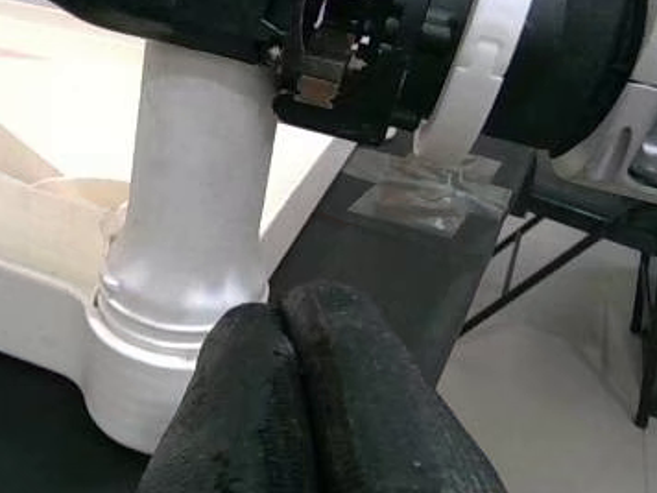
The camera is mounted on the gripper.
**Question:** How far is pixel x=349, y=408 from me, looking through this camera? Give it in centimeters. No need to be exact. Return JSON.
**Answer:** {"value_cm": 7}

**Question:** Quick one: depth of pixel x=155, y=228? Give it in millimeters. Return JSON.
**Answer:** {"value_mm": 202}

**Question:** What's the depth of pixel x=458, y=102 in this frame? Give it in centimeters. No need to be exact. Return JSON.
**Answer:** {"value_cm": 16}

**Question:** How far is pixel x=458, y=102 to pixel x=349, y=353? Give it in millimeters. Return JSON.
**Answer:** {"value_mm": 96}

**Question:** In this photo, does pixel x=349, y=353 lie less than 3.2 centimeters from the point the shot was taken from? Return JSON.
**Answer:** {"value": false}

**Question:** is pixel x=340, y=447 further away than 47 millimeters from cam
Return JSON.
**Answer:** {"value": true}

